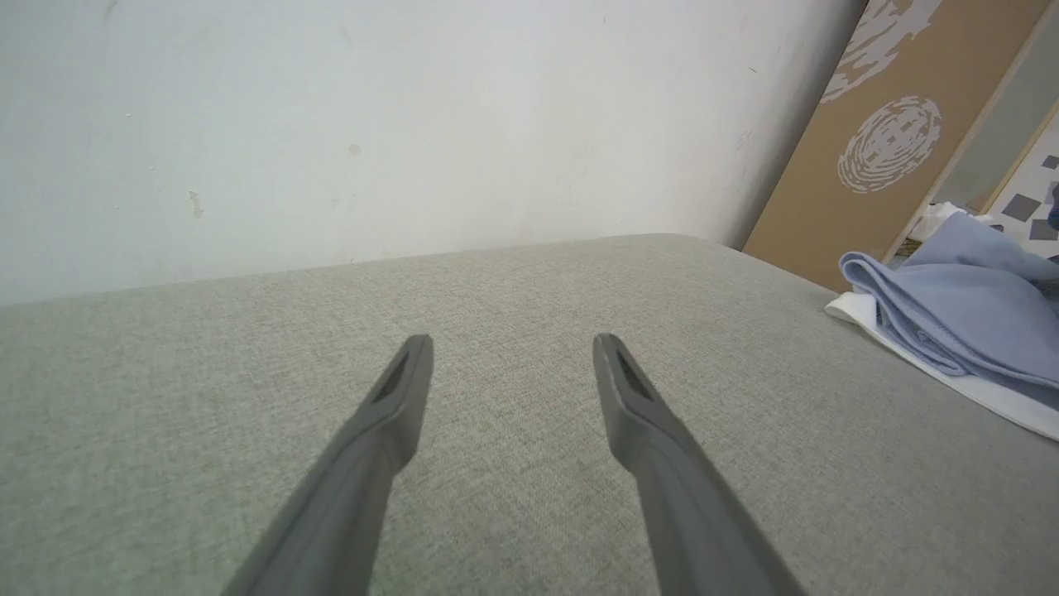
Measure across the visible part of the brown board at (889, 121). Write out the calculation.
Actual size ~ 24.4 cm
Edge pixels: (829, 85), (949, 158)
Apparent size = sqrt((949 - 829)**2 + (158 - 85)**2) = 140 px
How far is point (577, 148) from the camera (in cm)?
54.3
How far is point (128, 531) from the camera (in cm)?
9.8
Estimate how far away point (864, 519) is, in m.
0.144
